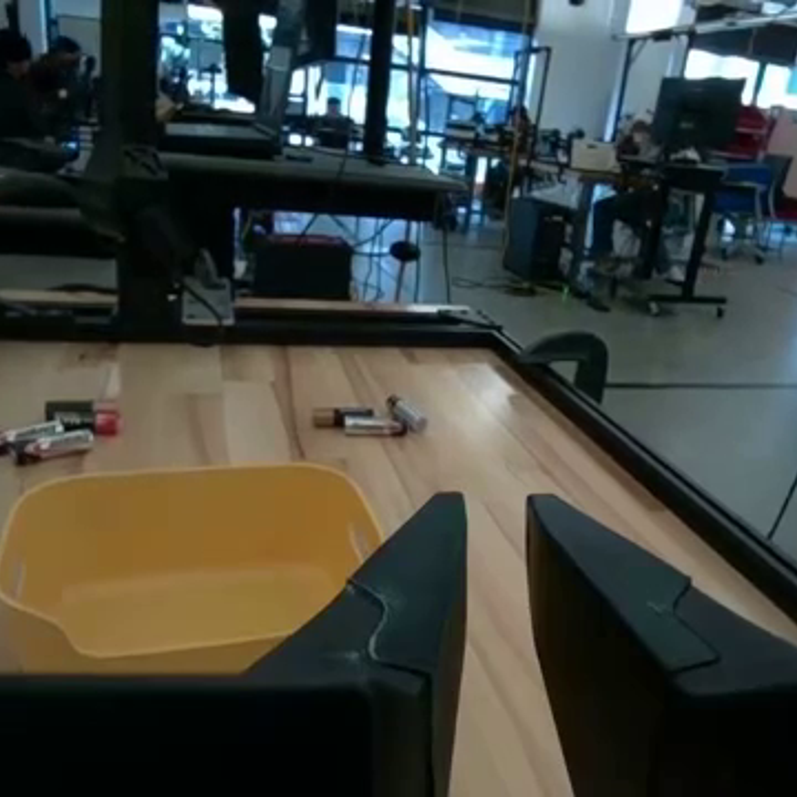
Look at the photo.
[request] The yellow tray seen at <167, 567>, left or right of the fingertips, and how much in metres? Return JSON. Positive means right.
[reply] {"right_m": -0.143}
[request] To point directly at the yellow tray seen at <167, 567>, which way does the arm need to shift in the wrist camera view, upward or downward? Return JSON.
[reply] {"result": "down"}
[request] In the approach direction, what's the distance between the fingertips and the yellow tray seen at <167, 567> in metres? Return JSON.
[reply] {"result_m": 0.220}
